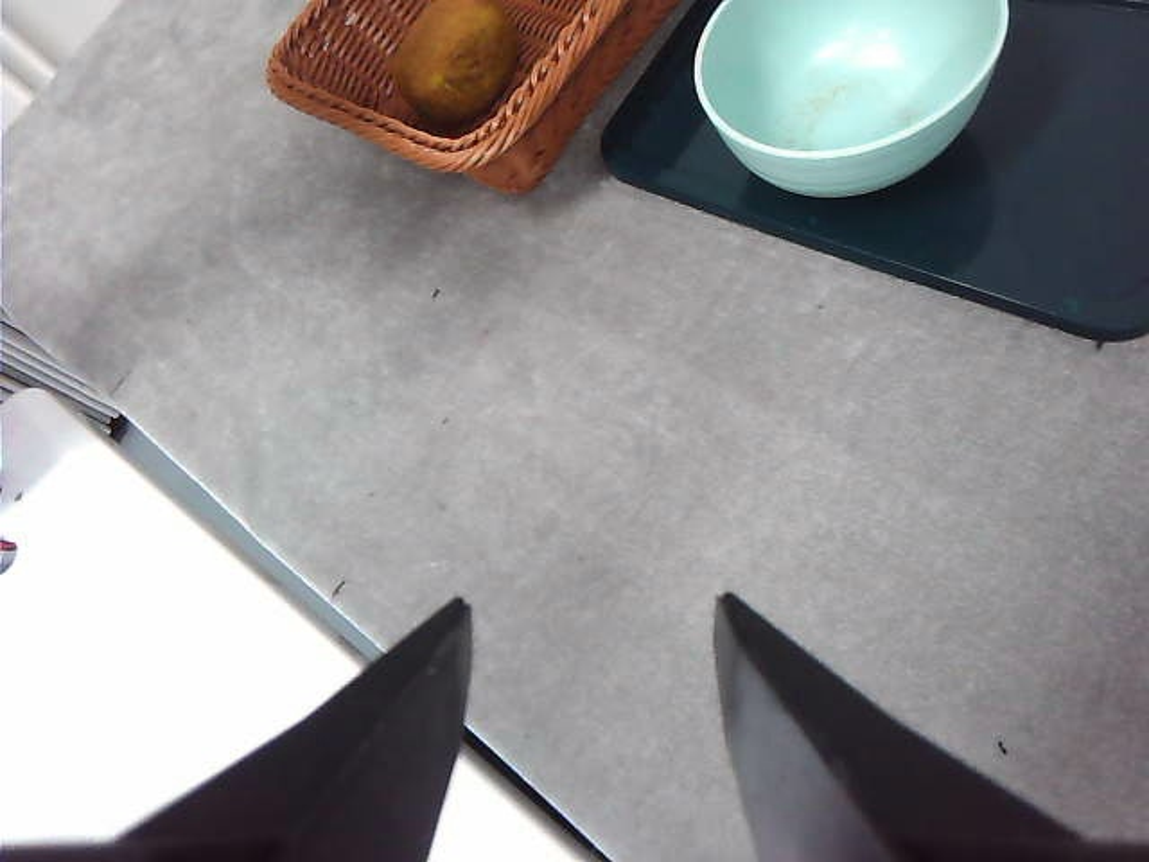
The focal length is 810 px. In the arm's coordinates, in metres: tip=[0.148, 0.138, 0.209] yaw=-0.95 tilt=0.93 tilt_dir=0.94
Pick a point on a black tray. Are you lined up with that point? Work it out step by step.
Black tray: at (1024, 223)
Spot straight below the gripper: (800, 760)
Gap right in the picture ≈ 0.111 m
Gap up in the picture ≈ 0.195 m
Picture right, in the arm's axes = (cos(yaw), sin(yaw)) = (cos(-0.95), sin(-0.95)) = (0.582, -0.813)
Picture up, in the arm's axes = (-sin(yaw), cos(yaw)) = (0.813, 0.582)
Move = gap right * picture right + gap up * picture up = 0.111 * (0.582, -0.813) + 0.195 * (0.813, 0.582) = (0.223, 0.023) m
New position = tip + move = (0.148, 0.138) + (0.223, 0.023) = (0.371, 0.161) m
Distance to move = sqrt(0.223^2 + 0.023^2) = 0.224 m
Lined up (within 0.02 m)? 0.224 >= 0.02, so no
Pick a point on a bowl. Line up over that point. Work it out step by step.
Bowl: at (835, 97)
Spot straight below the gripper: (800, 760)
Gap right in the picture ≈ 0.052 m
Gap up in the picture ≈ 0.280 m
Picture right, in the arm's axes = (cos(yaw), sin(yaw)) = (cos(-0.95), sin(-0.95)) = (0.582, -0.813)
Picture up, in the arm's axes = (-sin(yaw), cos(yaw)) = (0.813, 0.582)
Move = gap right * picture right + gap up * picture up = 0.052 * (0.582, -0.813) + 0.280 * (0.813, 0.582) = (0.258, 0.121) m
New position = tip + move = (0.148, 0.138) + (0.258, 0.121) = (0.406, 0.259) m
Distance to move = sqrt(0.258^2 + 0.121^2) = 0.285 m
Lined up before the move (within 0.02 m)? 0.285 >= 0.02, so no
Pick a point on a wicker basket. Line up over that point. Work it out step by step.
Wicker basket: at (329, 72)
Spot straight below the gripper: (800, 760)
Gap right in the picture ≈ -0.216 m
Gap up in the picture ≈ 0.372 m
Picture right, in the arm's axes = (cos(yaw), sin(yaw)) = (cos(-0.95), sin(-0.95)) = (0.582, -0.813)
Picture up, in the arm's axes = (-sin(yaw), cos(yaw)) = (0.813, 0.582)
Move = gap right * picture right + gap up * picture up = -0.216 * (0.582, -0.813) + 0.372 * (0.813, 0.582) = (0.177, 0.392) m
New position = tip + move = (0.148, 0.138) + (0.177, 0.392) = (0.325, 0.530) m
Distance to move = sqrt(0.177^2 + 0.392^2) = 0.430 m
Lined up before the move (within 0.02 m)? 0.430 >= 0.02, so no
